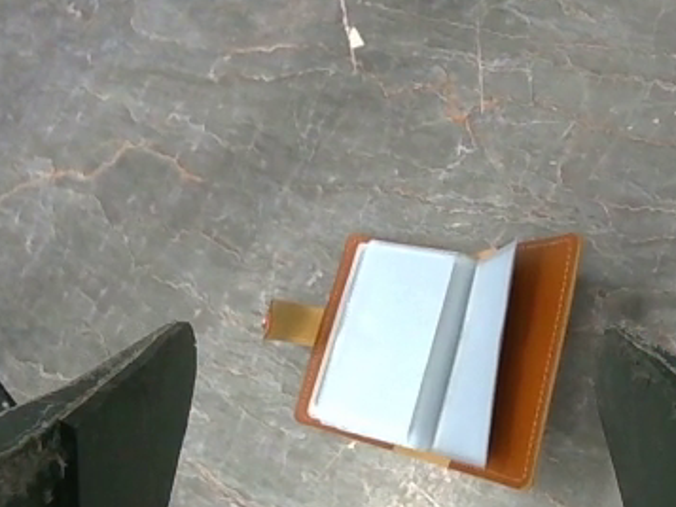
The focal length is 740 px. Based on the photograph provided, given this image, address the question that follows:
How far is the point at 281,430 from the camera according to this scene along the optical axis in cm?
39.1

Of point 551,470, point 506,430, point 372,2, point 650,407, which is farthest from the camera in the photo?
point 372,2

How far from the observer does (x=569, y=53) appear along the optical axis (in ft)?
1.267

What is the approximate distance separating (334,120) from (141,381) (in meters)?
0.337

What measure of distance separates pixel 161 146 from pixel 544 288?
0.298 m

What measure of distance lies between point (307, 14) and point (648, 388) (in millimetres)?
413

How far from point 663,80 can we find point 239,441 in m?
0.288

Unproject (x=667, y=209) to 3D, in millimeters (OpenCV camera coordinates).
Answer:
(155, -21, 336)

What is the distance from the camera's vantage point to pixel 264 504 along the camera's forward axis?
381 mm

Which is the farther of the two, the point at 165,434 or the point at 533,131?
the point at 533,131

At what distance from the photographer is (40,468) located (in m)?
0.089

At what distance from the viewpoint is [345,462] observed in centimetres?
36.8

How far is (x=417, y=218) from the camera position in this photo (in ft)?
1.296

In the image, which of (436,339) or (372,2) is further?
(372,2)

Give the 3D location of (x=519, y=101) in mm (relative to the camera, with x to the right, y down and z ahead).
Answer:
(97, -82, 390)

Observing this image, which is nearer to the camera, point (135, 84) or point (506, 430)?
point (506, 430)

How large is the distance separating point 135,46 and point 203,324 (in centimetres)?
23.0

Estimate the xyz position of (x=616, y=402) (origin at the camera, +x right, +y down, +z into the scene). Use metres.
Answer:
(0.051, 0.027, 0.132)

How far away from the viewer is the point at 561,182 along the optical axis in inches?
14.35

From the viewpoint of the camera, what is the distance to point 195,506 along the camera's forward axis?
1.308 ft

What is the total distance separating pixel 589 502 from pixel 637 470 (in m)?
0.212

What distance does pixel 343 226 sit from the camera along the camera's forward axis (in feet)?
1.360

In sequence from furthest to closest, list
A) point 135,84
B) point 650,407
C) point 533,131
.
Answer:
point 135,84 → point 533,131 → point 650,407
